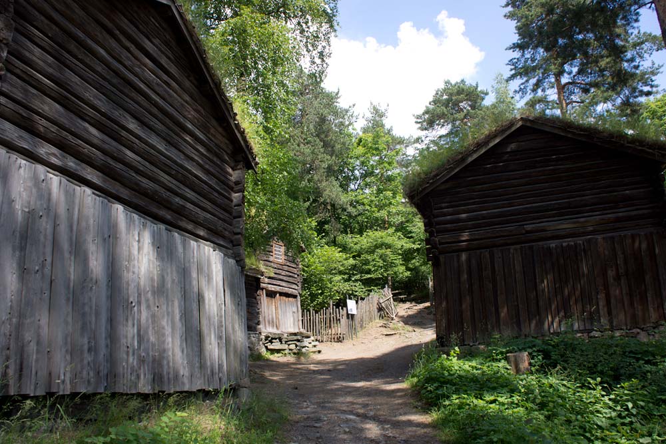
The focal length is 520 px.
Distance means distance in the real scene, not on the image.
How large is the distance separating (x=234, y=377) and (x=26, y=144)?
18.3 ft

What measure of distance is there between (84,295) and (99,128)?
235 cm

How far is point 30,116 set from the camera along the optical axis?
5609 millimetres

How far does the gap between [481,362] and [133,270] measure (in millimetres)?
7284

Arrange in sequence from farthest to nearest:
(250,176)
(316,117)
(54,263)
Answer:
(316,117) > (250,176) > (54,263)

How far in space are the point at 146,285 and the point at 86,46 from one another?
326cm

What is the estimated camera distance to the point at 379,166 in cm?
4581

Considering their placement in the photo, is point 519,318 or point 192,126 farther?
point 519,318

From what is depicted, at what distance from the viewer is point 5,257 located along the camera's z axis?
15.7 feet

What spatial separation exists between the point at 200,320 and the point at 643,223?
34.8 feet

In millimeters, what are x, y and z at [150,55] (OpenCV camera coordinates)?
(-2998, -2740, 8492)

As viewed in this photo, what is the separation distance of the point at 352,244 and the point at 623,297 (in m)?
26.3

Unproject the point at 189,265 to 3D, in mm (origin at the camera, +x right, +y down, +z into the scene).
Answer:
(-2336, 715, 8398)

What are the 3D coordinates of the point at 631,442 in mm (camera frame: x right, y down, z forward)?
(3874, 2865, 6707)

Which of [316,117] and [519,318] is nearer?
[519,318]

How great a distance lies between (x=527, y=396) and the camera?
27.4 ft

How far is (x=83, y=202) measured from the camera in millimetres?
6016

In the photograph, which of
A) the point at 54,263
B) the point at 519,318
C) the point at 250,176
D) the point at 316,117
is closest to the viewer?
the point at 54,263

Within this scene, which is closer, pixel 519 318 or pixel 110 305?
pixel 110 305

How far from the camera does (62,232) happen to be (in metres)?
5.57

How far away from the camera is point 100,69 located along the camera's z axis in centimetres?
701

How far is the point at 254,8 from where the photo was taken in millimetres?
23188

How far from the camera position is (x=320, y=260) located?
1304 inches
